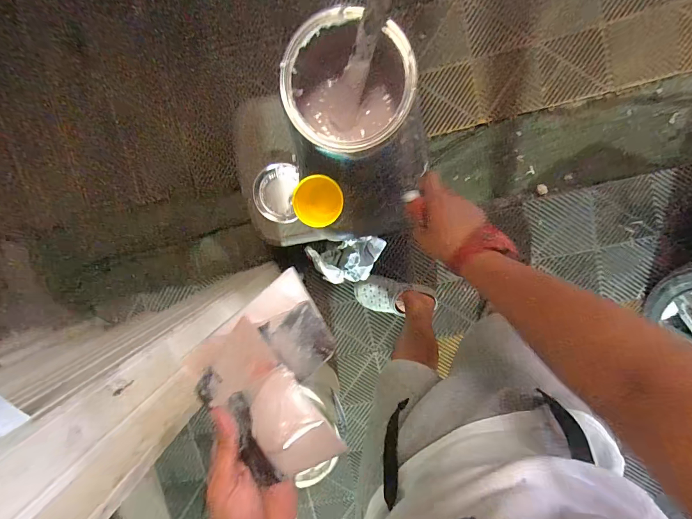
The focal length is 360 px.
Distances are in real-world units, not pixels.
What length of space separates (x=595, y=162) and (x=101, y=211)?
1.700 metres

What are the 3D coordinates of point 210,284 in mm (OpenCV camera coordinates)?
(-504, 91, 1336)

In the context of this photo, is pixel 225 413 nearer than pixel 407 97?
Yes

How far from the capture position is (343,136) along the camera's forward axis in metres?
0.545

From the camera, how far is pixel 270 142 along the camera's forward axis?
957mm

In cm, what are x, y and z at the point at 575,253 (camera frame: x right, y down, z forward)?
(78.4, -2.1, 123.3)

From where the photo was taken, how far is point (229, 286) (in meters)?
1.309

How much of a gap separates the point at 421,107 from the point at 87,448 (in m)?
1.186

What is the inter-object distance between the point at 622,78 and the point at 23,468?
1601 mm

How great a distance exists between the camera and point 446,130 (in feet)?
3.933

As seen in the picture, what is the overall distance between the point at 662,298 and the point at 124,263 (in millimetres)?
1856

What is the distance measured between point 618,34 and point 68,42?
1.612 m

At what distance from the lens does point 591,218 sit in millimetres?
1188

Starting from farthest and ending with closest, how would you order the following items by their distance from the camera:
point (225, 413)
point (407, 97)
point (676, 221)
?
point (676, 221)
point (407, 97)
point (225, 413)

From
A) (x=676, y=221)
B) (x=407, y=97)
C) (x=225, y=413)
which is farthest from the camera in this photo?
(x=676, y=221)

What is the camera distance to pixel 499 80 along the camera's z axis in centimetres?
115.6

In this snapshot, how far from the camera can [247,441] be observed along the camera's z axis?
0.336 meters

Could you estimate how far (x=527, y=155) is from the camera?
120.8cm

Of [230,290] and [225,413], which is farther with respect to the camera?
[230,290]

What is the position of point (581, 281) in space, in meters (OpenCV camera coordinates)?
(0.815, 0.076, 1.247)

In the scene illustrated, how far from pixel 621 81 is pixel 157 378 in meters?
1.485

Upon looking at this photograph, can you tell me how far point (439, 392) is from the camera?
0.608m
